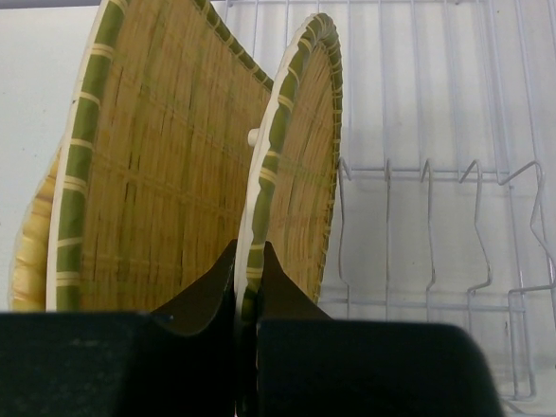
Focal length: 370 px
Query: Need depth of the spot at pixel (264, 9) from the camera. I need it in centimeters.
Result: 37.5
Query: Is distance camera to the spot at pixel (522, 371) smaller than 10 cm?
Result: No.
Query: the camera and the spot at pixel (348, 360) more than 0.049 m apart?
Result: No.
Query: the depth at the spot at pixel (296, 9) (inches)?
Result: 14.7
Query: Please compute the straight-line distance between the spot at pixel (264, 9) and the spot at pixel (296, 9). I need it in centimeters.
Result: 3.3
